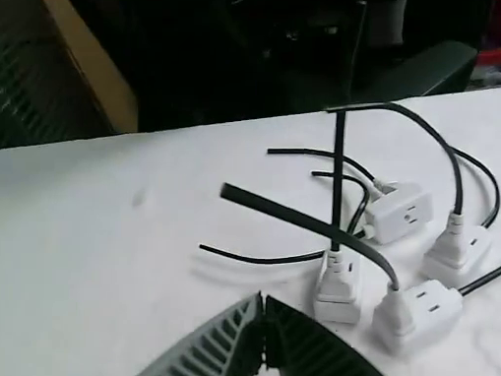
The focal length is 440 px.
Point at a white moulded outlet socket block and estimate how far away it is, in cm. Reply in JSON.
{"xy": [338, 302], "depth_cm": 27.3}
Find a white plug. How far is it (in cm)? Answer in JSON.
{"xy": [416, 317], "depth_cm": 26.2}
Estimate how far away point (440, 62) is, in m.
0.657
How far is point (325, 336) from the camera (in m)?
0.109
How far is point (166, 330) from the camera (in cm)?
29.8
